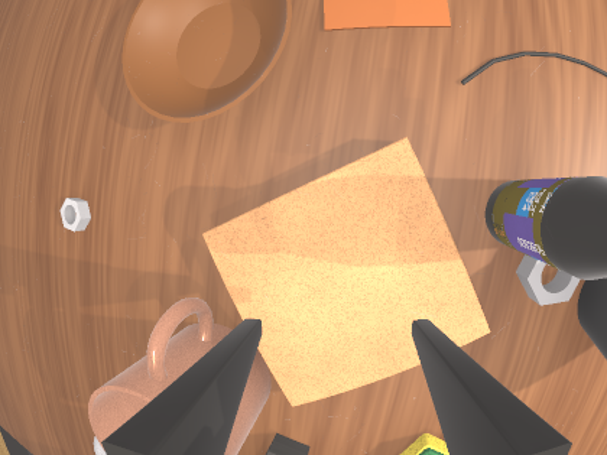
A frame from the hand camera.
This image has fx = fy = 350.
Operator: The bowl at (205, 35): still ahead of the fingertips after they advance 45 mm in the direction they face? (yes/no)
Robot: Yes.
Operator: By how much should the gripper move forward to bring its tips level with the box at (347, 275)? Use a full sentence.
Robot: Counting only the direction the gripper points, the box at (347, 275) is ahead of the jaw tips by 63 mm.
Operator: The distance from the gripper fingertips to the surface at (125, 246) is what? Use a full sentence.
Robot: The separation between the fingertips and the surface at (125, 246) measures 200 mm.
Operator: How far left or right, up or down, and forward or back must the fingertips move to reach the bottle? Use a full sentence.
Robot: The hand-frame displacement from the fingertips to the bottle is 90 mm right, 45 mm up and 32 mm back.
